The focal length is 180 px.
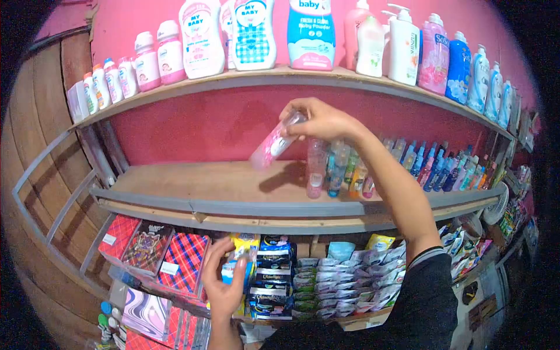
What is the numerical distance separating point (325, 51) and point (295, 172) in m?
0.431

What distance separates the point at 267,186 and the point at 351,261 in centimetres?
49.0

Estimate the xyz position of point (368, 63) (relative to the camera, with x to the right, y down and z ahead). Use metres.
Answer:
(0.192, -0.221, 0.267)

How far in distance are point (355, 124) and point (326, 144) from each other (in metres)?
0.267

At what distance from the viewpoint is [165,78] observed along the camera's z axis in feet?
1.021

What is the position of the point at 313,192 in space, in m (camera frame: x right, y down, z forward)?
(0.118, 0.052, 0.502)

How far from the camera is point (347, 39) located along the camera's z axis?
30.4 centimetres

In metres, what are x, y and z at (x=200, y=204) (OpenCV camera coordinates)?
(-0.200, 0.084, 0.466)

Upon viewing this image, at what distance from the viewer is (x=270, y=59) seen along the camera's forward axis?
0.299 meters

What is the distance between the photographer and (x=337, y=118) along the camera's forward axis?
25.6cm

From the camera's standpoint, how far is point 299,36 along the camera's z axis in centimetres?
24.9

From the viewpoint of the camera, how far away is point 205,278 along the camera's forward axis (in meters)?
0.255

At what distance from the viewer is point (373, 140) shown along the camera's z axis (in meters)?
0.242

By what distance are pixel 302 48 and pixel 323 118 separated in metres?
0.142

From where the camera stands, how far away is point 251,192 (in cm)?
56.0

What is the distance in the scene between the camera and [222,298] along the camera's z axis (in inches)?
9.79

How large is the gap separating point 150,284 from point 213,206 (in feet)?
1.828

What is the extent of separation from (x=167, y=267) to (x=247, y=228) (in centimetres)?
40.3
